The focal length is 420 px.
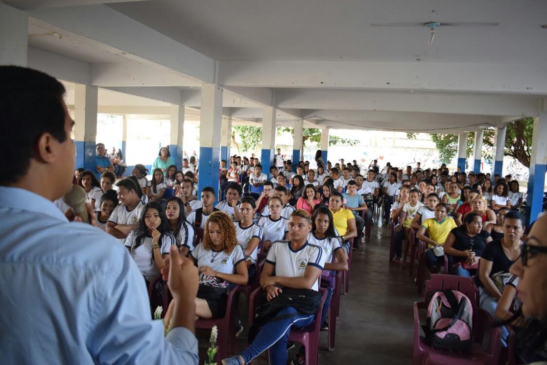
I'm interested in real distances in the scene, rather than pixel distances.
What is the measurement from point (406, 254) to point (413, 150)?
2240cm

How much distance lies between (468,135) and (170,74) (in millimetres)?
16520

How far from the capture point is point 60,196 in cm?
85

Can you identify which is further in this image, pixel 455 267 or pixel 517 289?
pixel 455 267

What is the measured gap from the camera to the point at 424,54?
6.26 meters

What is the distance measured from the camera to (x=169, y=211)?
13.3 ft

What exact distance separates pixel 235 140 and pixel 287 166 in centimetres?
1435

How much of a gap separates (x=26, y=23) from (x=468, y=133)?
727 inches

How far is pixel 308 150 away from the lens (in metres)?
27.5

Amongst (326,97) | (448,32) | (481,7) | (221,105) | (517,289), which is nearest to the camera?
(517,289)

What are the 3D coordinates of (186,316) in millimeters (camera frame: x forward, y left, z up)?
(943, 198, -304)

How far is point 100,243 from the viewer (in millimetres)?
712

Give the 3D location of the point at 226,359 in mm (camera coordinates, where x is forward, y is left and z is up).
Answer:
(2648, 299, -1125)

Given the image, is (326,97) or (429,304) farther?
(326,97)

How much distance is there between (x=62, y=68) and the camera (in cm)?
802

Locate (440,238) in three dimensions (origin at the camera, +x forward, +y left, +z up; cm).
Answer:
(492, -198, -67)

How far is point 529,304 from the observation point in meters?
0.92

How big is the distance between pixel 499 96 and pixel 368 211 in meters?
5.37

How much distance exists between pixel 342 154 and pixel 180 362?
27142 mm

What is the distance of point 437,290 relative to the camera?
10.6 ft

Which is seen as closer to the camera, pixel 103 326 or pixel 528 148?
pixel 103 326

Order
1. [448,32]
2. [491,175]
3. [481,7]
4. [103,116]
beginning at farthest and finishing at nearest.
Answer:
[103,116], [491,175], [448,32], [481,7]

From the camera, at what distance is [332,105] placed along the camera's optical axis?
36.7 feet
